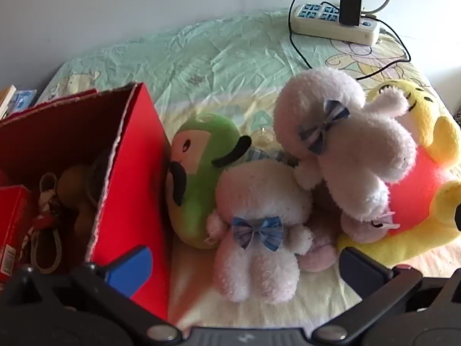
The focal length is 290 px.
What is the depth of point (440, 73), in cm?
69.3
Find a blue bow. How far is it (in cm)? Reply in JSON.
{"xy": [259, 226], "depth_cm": 21.9}
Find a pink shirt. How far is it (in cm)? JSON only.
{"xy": [429, 188], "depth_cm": 19.2}
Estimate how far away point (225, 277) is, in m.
0.215
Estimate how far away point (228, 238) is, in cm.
22.8
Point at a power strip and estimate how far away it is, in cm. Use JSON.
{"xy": [336, 20], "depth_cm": 45.2}
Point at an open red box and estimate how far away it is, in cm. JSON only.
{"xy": [138, 168], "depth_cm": 21.8}
